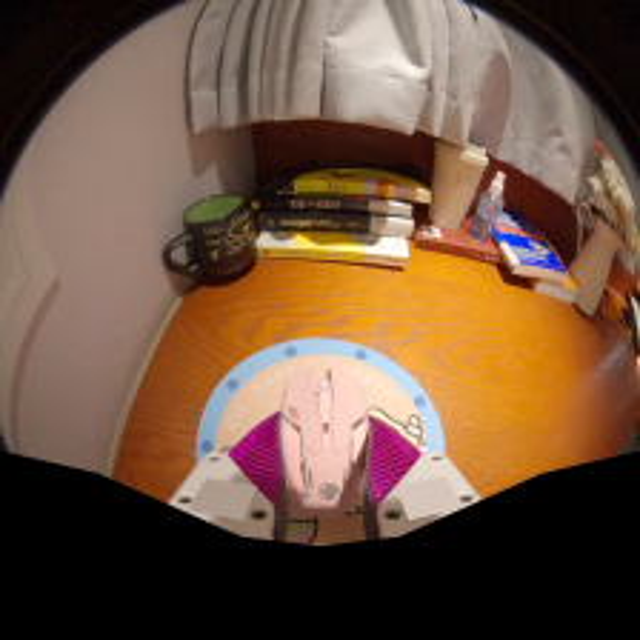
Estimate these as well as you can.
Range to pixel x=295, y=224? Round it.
0.34 m
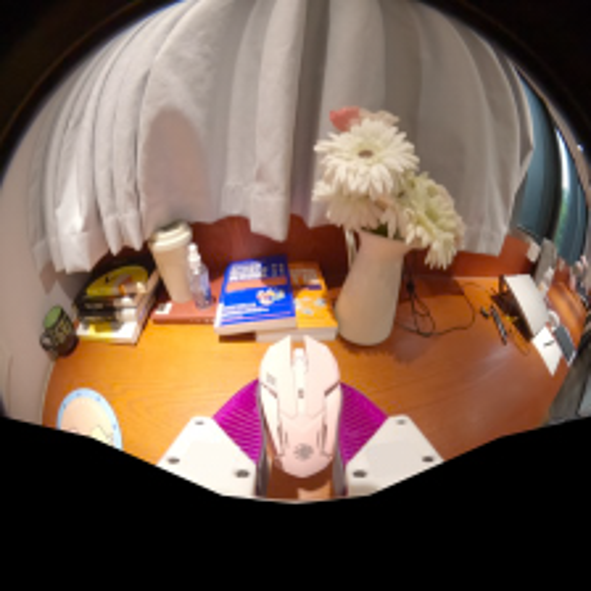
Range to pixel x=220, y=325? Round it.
0.39 m
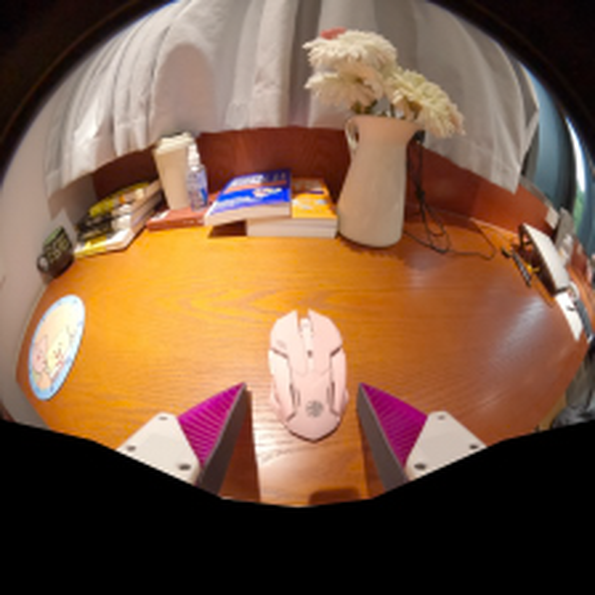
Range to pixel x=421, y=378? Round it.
0.21 m
